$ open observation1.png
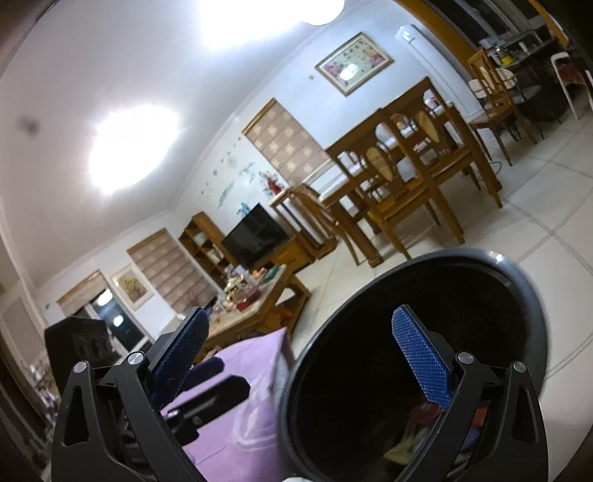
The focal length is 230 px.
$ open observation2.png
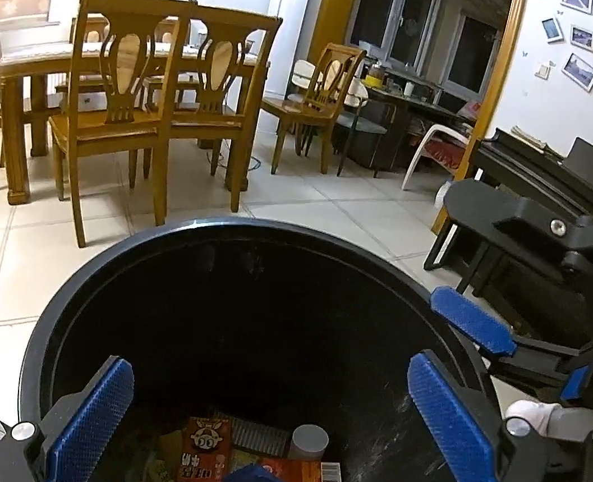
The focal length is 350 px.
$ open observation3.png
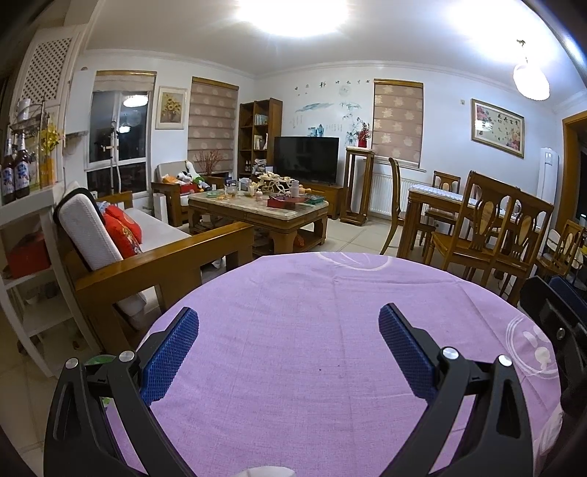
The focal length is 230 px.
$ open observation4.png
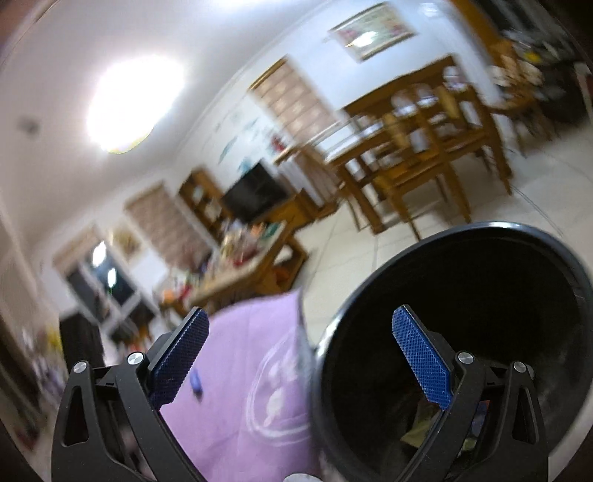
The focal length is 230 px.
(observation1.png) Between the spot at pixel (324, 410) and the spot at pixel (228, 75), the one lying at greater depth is the spot at pixel (228, 75).
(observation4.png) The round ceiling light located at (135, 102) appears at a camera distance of 6.2ft.
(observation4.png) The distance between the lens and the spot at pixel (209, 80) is 8.7ft.
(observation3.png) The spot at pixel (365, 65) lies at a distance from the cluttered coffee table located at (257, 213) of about 10.9ft.
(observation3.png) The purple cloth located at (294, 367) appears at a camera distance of 0.7ft.
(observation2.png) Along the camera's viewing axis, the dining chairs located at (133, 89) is 3.8ft out.
